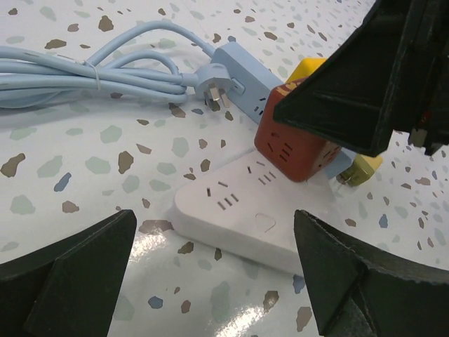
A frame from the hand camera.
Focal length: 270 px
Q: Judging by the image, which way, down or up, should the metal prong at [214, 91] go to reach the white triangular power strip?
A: down
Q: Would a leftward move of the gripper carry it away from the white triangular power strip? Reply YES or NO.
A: YES
